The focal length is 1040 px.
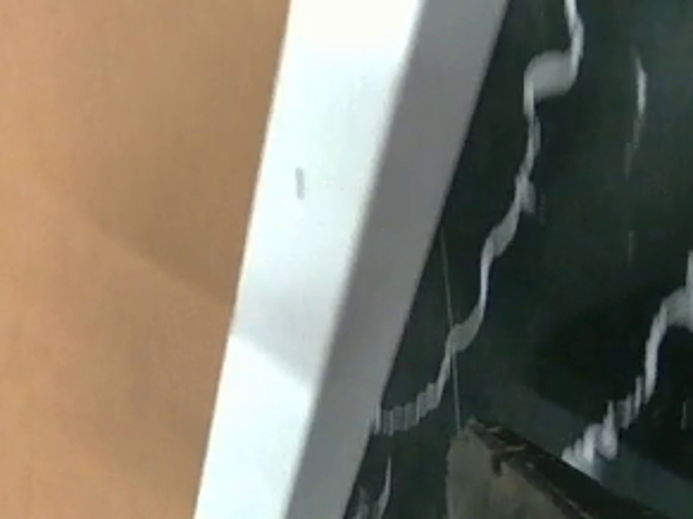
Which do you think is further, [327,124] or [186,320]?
[186,320]

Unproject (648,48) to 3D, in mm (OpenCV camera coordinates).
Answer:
(37, -26, 137)

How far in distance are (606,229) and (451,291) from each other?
0.03 m

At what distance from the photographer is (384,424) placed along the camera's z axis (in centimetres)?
18.7

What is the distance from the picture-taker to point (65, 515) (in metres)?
0.22

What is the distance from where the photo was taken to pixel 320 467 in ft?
0.58

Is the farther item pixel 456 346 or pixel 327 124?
pixel 456 346

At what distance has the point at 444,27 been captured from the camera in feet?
0.44

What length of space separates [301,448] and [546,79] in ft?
0.22

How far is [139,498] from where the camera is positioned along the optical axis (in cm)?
20.3

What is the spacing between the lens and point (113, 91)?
167 mm

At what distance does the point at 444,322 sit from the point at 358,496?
4.6 cm

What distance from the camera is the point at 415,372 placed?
17.9cm

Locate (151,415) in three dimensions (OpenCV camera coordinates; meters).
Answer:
(-0.037, 0.030, 0.192)

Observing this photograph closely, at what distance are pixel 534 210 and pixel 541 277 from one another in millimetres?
10

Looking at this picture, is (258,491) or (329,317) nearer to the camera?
(329,317)

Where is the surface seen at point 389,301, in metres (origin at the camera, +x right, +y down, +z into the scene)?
(0.006, 0.007, 0.165)

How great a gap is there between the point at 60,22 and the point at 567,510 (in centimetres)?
11.4

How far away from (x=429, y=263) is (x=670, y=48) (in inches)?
1.97

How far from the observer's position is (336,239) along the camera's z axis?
0.14 meters

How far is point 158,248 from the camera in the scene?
175 mm
